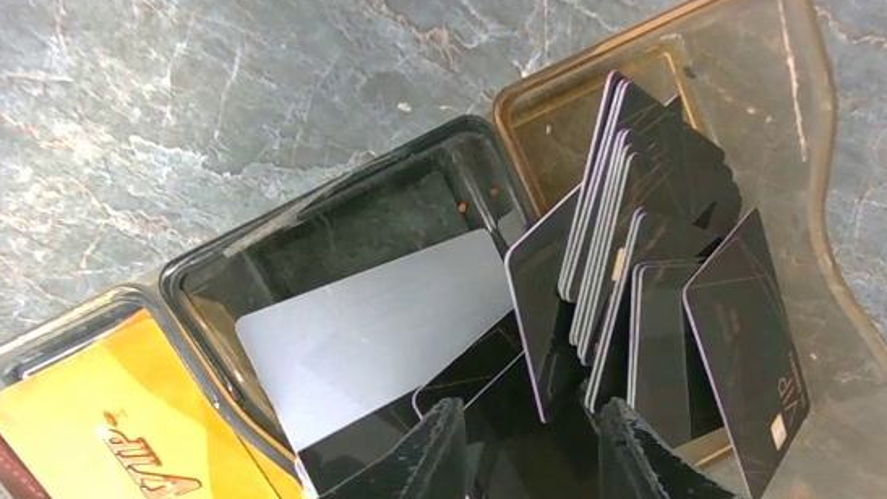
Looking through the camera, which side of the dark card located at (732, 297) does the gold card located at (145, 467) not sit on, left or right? Right.
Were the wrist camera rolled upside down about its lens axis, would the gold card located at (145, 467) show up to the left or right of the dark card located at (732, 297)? Right.
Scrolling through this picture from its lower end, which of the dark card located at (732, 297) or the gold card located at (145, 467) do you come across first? The gold card.
